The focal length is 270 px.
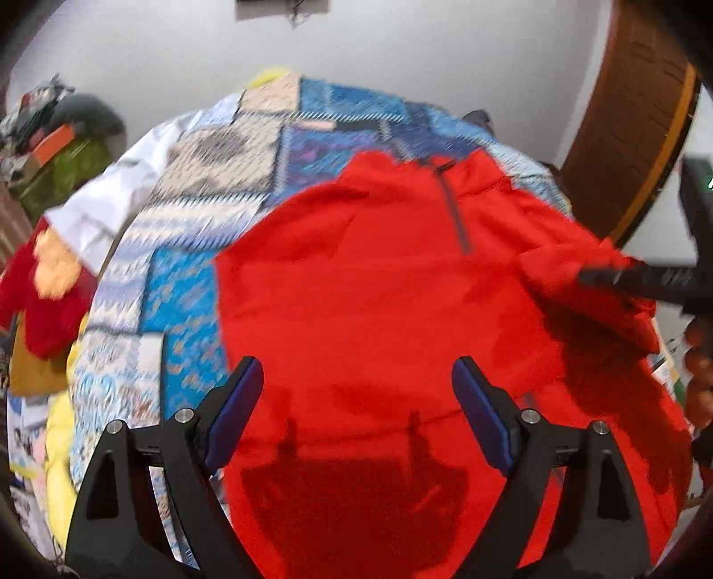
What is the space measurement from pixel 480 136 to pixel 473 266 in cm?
46.7

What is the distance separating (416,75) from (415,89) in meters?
0.092

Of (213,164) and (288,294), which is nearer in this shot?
(288,294)

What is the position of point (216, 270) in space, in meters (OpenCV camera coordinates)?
(-0.165, -0.019, 0.291)

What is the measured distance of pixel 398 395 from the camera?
21.8cm

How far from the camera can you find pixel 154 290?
25.2 centimetres

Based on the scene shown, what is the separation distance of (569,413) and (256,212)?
1.349ft

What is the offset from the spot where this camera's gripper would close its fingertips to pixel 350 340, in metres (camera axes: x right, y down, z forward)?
(-0.007, 0.016, 0.127)

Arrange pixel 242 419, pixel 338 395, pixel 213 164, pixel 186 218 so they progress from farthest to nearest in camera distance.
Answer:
1. pixel 213 164
2. pixel 186 218
3. pixel 338 395
4. pixel 242 419

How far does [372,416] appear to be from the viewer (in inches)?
8.32

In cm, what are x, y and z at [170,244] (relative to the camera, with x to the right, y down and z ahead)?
(-24.0, -5.5, 29.1)

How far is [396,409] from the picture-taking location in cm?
21.1

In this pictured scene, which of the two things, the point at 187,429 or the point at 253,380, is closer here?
the point at 187,429

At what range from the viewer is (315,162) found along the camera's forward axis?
44.3 cm

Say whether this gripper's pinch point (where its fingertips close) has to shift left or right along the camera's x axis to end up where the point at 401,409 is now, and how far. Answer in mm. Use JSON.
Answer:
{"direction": "right", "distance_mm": 37}

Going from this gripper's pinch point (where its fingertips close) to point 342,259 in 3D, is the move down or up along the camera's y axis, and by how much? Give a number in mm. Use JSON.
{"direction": "up", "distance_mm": 64}

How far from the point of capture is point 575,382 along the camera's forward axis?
7.33 inches

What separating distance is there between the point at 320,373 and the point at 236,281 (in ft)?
0.457

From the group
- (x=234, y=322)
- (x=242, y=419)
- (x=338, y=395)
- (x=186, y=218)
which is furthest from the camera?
(x=186, y=218)

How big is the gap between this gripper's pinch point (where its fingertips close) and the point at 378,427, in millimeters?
111

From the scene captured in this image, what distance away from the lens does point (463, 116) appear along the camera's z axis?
52.71 inches

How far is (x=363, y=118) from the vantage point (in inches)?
20.48

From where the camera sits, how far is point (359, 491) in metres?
0.169

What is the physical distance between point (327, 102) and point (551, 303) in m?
0.584

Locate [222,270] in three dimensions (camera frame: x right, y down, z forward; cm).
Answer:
(-15.6, -1.9, 29.0)

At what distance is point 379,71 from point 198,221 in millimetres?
1289

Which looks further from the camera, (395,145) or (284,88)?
(284,88)
